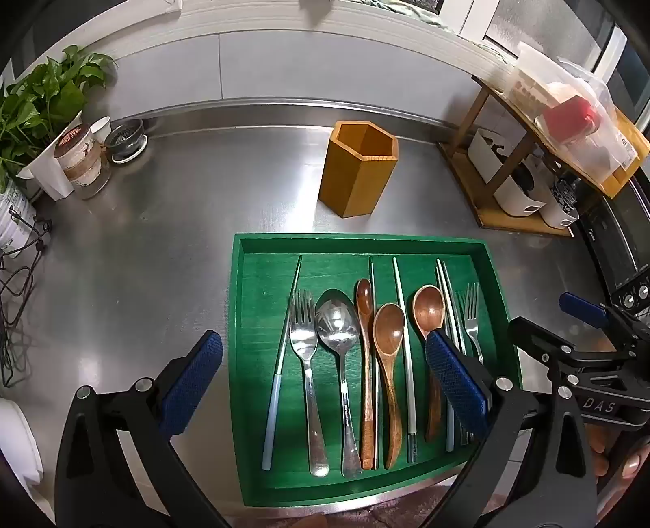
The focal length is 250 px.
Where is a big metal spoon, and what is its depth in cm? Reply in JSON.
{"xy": [339, 345], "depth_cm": 23.0}
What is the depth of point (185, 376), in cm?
6.8
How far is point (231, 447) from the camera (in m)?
0.178
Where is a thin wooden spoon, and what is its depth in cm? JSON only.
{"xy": [366, 358], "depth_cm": 22.8}
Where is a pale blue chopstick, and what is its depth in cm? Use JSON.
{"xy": [279, 366], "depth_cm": 21.6}
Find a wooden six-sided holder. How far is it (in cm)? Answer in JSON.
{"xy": [358, 171], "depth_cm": 25.0}
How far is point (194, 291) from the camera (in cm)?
24.5
